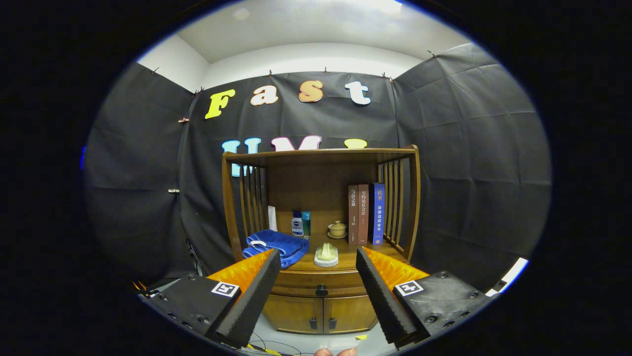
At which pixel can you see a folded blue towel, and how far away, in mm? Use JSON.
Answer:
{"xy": [277, 245], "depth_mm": 474}

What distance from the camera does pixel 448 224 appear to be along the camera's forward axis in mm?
703

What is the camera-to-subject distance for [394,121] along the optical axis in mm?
1112

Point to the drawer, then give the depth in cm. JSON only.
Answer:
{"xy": [316, 285], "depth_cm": 40.7}

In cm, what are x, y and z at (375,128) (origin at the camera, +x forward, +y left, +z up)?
(110.7, -42.3, 48.4)

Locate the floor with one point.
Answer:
[316, 340]

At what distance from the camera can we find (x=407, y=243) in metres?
0.409

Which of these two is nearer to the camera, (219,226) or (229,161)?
(229,161)

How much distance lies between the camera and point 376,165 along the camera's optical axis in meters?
0.735

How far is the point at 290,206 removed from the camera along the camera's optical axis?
75.9 cm

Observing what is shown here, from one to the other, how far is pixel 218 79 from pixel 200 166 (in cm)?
106.6

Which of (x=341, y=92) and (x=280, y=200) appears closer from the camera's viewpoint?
(x=280, y=200)

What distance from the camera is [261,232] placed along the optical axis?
541 millimetres

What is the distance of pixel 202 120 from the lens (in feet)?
3.387

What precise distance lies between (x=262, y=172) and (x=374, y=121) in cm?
92.8

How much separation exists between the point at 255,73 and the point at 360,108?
105.7cm

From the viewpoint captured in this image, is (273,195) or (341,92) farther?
(341,92)

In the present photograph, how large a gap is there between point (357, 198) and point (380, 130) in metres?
0.812

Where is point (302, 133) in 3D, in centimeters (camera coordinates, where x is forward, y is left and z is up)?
(108.8, 11.7, 41.2)

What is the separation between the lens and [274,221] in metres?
0.682

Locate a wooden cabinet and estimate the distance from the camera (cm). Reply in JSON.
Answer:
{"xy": [321, 238], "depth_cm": 68.5}
